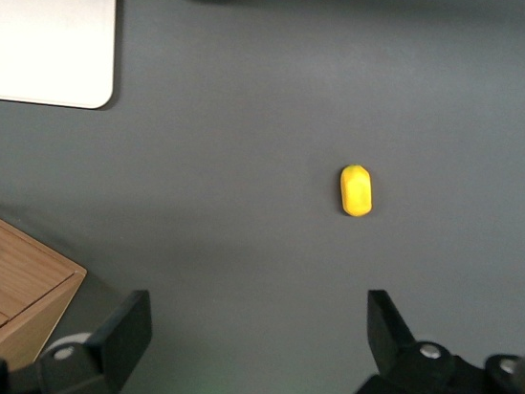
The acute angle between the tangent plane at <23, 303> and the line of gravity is 2°.
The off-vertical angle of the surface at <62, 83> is 89°.
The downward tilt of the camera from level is 77°.
